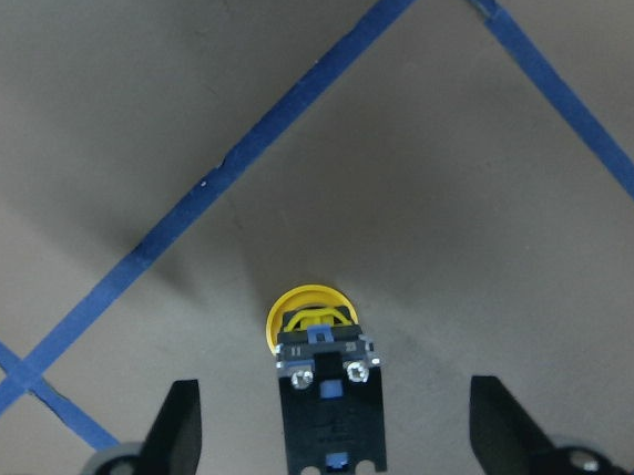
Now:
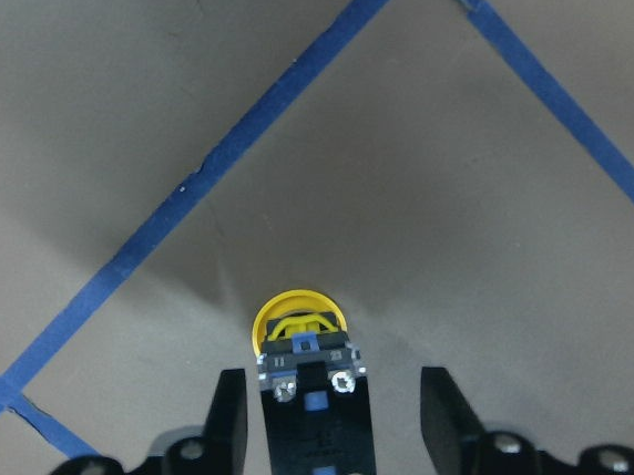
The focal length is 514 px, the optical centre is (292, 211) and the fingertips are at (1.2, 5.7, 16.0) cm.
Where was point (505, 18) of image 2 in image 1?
[522, 25]
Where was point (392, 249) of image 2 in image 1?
[405, 248]
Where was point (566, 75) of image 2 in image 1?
[580, 83]
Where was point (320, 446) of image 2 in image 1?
[333, 432]
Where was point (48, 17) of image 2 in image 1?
[81, 13]
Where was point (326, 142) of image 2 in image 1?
[344, 142]
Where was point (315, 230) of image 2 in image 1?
[330, 228]
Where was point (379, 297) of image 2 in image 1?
[390, 294]
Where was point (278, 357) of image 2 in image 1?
[295, 346]
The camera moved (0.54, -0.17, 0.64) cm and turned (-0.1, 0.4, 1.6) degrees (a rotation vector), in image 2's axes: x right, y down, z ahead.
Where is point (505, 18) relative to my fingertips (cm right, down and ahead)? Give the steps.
Same point in image 1: (522, 25)
Lens distortion: small
With the camera's turn undone = (522, 25) rotated by (0.1, -0.4, -1.6) degrees = (513, 18)
Parallax in x = 513 - 505 = 8 px, too small to triangulate
Estimated depth ≈ 20.1 cm
Right of the camera = (x - centre x) * depth / focal length = (505 - 292) * 20.1 / 514 = 8.3 cm
Down from the camera = (y - centre y) * depth / focal length = (18 - 211) * 20.1 / 514 = -7.5 cm
Offset = (right, down, depth) - fingertips = (8.3, -7.5, 20.1) - (1.2, 5.7, 16.0) = (7.1, -13.2, 4.1) cm
Between the fingers? no
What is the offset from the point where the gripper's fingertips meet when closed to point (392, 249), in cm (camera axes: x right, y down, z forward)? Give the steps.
Same point in image 1: (405, 248)
Lens distortion: small
With the camera's turn undone = (405, 248) rotated by (0.1, -0.4, -1.6) degrees = (402, 244)
Parallax in x = 402 - 392 = 10 px
Pixels from centre = 402 - 292 = 110 px
Depth = (focal length * move right - pixels from centre * move ahead) / parallax = (514 * 0.54 - 110 * 0.64) / 10 = (277.56 - 70.4) / 10 = 207.16 / 10 = 20.7 cm
Right of the camera = (x - centre x) * depth / focal length = (392 - 292) * 20.7 / 514 = 4.0 cm
Down from the camera = (y - centre y) * depth / focal length = (249 - 211) * 20.7 / 514 = 1.5 cm
Offset = (right, down, depth) - fingertips = (4.0, 1.5, 20.7) - (1.2, 5.7, 16.0) = (2.8, -4.2, 4.7) cm
Between the fingers? no
